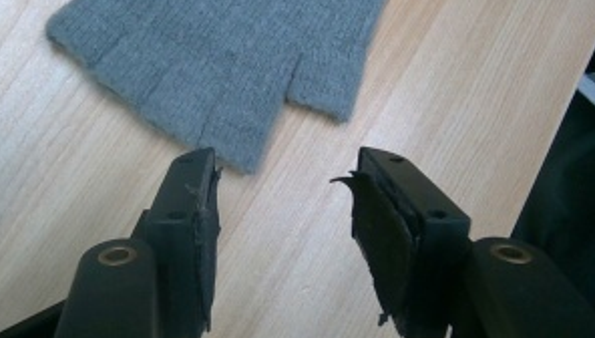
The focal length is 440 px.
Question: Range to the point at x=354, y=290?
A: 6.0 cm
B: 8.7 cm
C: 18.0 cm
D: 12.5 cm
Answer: C: 18.0 cm

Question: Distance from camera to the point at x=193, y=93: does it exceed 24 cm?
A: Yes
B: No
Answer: B: No

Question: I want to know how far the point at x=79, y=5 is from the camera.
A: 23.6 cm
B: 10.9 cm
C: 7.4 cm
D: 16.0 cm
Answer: D: 16.0 cm

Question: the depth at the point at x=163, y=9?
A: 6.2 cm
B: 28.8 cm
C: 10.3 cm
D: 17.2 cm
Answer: D: 17.2 cm

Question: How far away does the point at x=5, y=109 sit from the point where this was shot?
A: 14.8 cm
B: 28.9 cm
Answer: A: 14.8 cm

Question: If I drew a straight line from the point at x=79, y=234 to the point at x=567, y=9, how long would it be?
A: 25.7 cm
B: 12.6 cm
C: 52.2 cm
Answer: A: 25.7 cm

